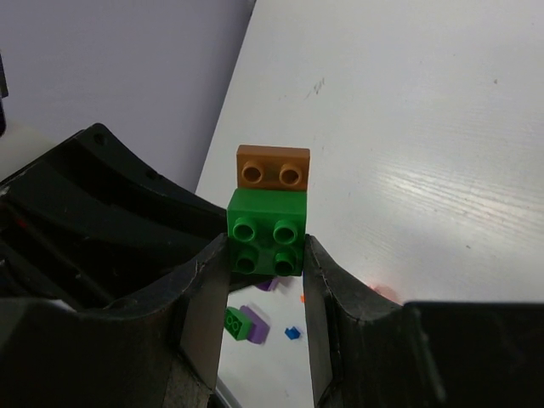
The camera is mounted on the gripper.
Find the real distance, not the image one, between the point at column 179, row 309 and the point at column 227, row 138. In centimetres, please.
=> 62.1 centimetres
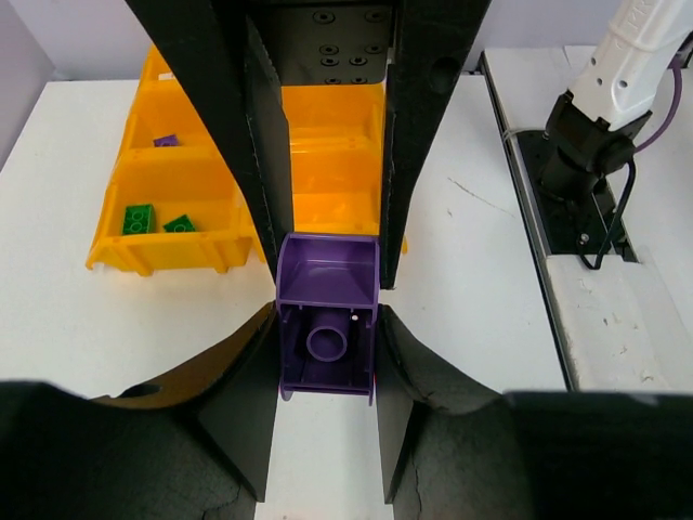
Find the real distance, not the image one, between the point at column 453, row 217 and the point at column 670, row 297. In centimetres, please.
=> 26.6 centimetres
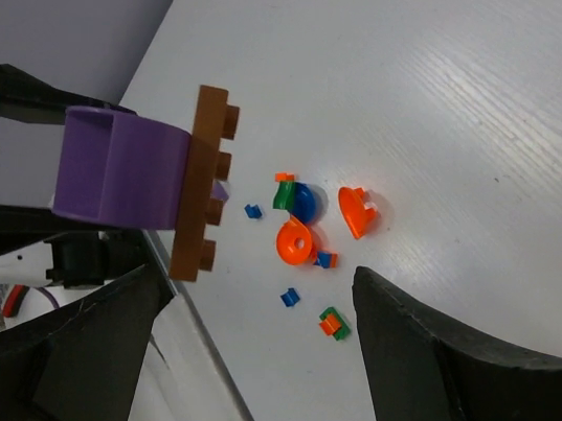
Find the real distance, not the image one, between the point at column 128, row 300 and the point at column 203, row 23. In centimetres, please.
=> 55.8 centimetres
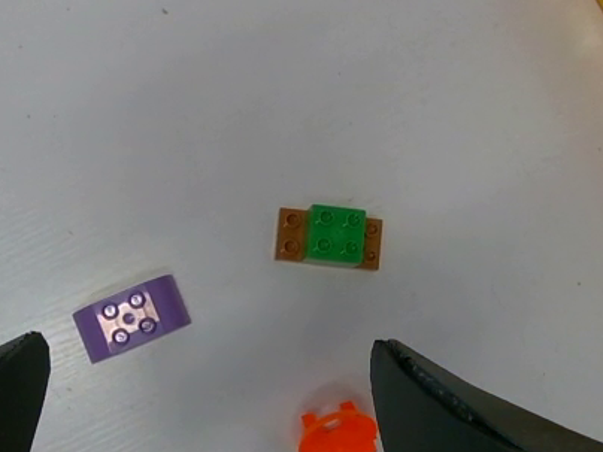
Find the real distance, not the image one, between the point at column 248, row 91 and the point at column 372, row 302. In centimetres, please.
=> 15.1 centimetres
